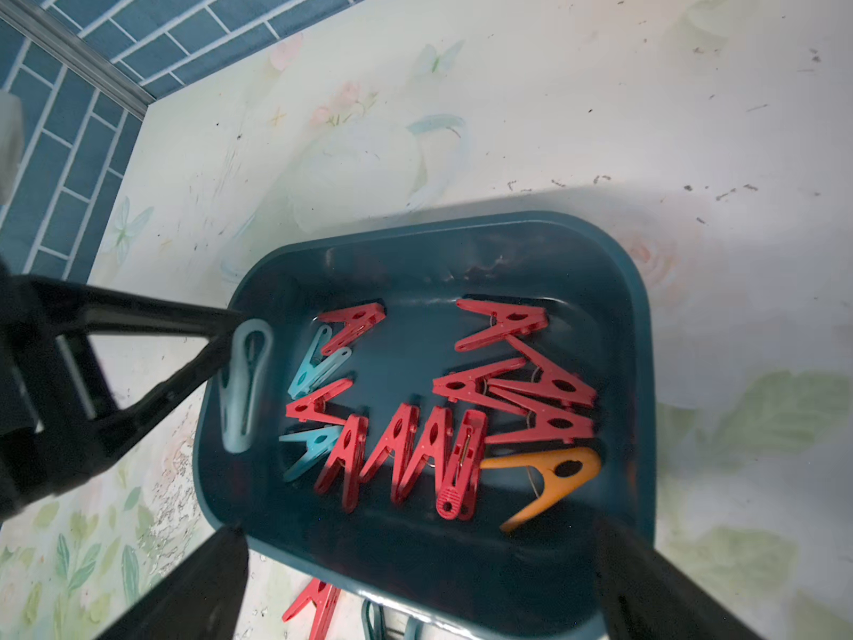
> Which of the two, the teal clothespin at (321, 438) or the red clothespin at (513, 318), is farther from the gripper's fingertips right now?
A. the red clothespin B. the teal clothespin
B.
> what's the camera-frame offset from the red clothespin at (513, 318) to the red peg at (321, 594) (left/right, up/down, forward/back)?
A. 12 cm to the right / 16 cm up / 0 cm forward B. 12 cm to the left / 16 cm up / 0 cm forward C. 12 cm to the right / 16 cm down / 0 cm forward D. 12 cm to the left / 16 cm down / 0 cm forward
D.
